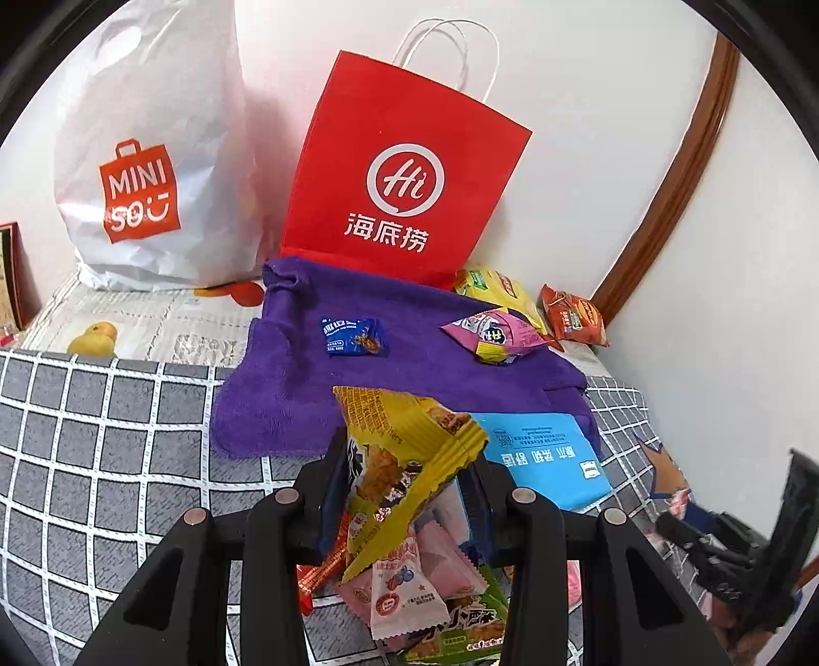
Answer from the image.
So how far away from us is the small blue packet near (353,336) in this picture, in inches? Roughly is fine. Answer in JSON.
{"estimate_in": 11}
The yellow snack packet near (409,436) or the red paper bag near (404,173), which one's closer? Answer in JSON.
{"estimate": "yellow snack packet"}
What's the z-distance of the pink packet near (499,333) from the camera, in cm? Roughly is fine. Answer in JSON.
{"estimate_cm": 34}
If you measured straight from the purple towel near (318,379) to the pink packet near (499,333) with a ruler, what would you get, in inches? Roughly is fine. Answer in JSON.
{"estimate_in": 8}
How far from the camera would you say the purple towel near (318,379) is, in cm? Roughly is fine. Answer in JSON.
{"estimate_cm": 25}
